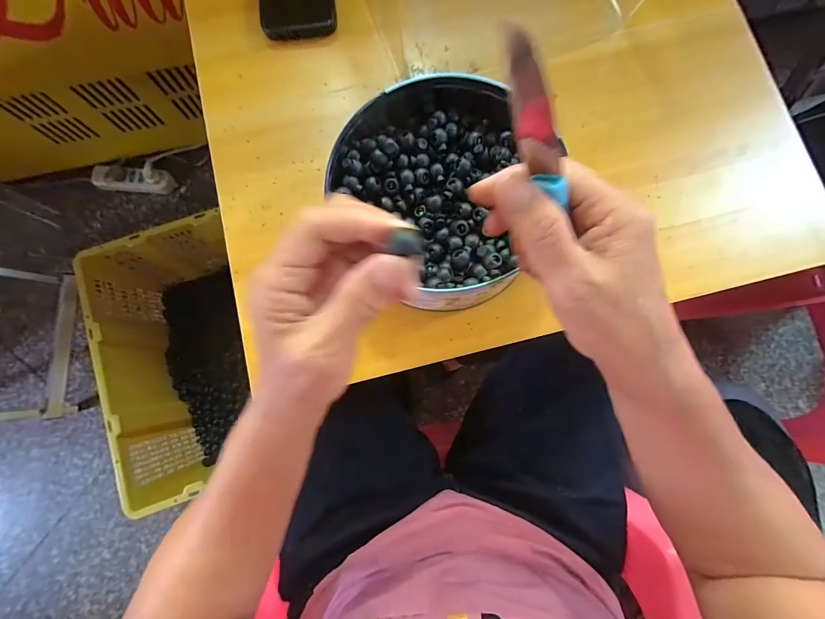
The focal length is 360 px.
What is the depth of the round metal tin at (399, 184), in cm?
32.3
